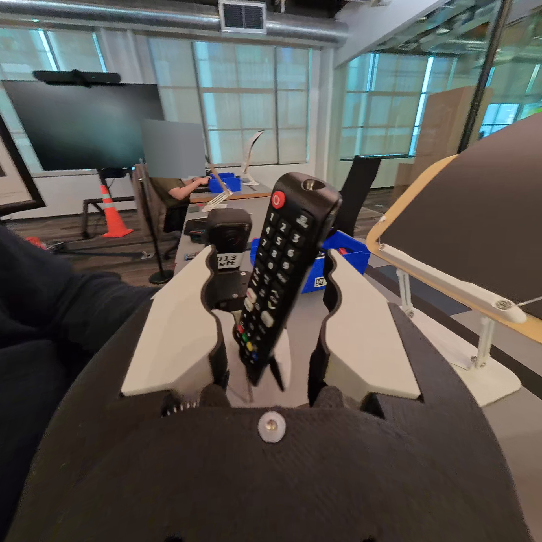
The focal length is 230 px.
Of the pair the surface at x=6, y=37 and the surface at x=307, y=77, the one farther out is the surface at x=307, y=77.
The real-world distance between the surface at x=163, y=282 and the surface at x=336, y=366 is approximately 2.28 m.
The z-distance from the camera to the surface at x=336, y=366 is 0.07 m.
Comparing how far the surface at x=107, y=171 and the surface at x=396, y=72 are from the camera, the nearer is the surface at x=107, y=171.
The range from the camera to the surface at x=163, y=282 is 2.11 m.
